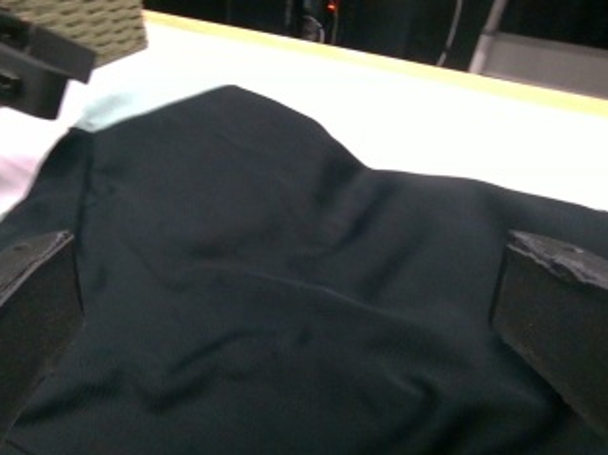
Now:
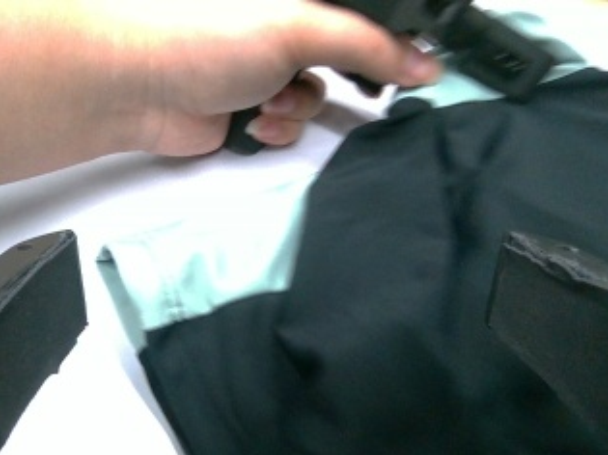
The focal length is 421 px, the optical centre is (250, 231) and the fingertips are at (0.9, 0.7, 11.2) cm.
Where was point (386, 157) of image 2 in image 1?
[55, 178]
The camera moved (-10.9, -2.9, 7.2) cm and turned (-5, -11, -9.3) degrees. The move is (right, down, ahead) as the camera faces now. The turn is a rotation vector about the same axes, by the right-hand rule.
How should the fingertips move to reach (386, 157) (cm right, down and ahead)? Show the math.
In image 1: (55, 178)
Lens distortion: small
Without the rotation = (55, 178) rotated by (5, 11, 9.3) degrees = (157, 122)
Parallax in x = 157 − 386 = -229 px
Pixels from centre = 157 − 250 = -93 px
Depth = (focal length × move right − pixels from centre × move ahead) ÷ parallax = (421 × (-10.9) − (-93) × 7.2) ÷ (-229) = (-4588.9 − (-669.6)) ÷ (-229) = -3919.3 ÷ (-229) = 17.1 cm
Right of the camera = (x − centre x) × depth ÷ focal length = (386 − 250) × 17.1 ÷ 421 = 5.5 cm
Down from the camera = (y − centre y) × depth ÷ focal length = (157 − 231) × 17.1 ÷ 421 = -3.0 cm
Offset = (right, down, depth) − fingertips = (5.5, -3.0, 17.1) − (0.9, 0.7, 11.2) = (4.6, -3.7, 5.9) cm
If I closed now, would that point be between the fingertips? no
